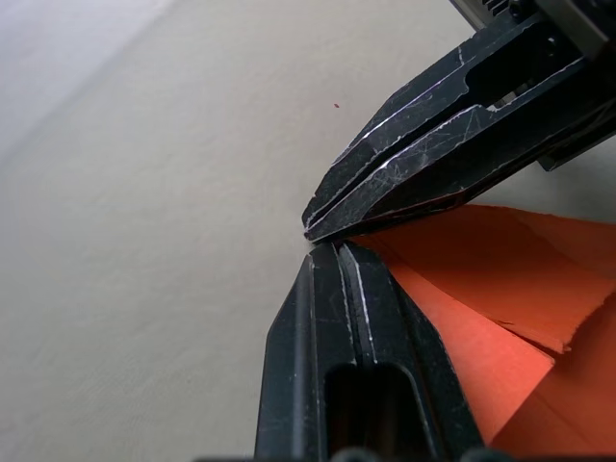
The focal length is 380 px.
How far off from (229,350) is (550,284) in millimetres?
78

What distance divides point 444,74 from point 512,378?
6.6cm

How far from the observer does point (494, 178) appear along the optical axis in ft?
0.28

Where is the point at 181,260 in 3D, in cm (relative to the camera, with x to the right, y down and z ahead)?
(-3.3, 0.8, 9.8)

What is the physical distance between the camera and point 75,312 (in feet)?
0.30

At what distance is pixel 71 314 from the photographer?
0.295 ft

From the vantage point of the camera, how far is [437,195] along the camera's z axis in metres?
0.08

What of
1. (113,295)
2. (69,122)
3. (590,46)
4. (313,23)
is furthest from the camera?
(313,23)

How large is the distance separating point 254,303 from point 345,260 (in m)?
0.03

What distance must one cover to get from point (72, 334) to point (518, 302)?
0.10m

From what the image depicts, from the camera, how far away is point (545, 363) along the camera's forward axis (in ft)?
0.24

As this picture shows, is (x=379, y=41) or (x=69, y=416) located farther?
(x=379, y=41)

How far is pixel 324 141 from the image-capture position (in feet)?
0.39

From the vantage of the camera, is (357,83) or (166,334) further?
(357,83)

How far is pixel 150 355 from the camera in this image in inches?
3.39

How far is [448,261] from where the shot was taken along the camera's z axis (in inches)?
3.88

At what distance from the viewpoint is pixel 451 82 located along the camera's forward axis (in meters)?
0.08

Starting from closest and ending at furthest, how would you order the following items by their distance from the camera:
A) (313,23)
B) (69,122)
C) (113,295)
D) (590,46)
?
(590,46) → (113,295) → (69,122) → (313,23)

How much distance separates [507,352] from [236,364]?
0.189 feet

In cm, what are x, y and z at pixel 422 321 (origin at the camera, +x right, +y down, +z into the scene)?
(2.0, 1.6, 6.7)

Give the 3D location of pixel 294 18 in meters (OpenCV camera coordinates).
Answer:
(-0.006, -0.083, 0.147)

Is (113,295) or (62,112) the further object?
(62,112)

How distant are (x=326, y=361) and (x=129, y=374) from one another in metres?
0.05
